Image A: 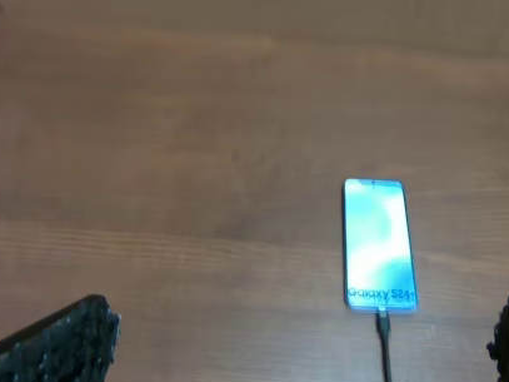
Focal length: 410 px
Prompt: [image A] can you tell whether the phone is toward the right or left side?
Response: right

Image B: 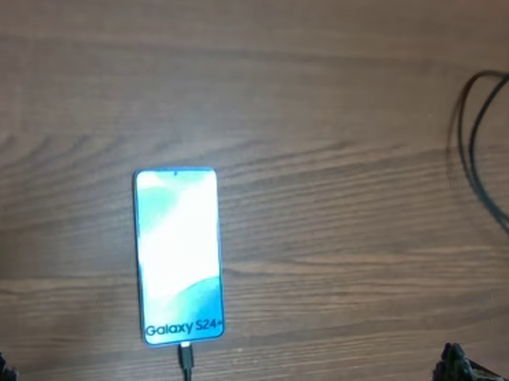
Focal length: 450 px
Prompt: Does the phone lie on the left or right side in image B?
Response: left

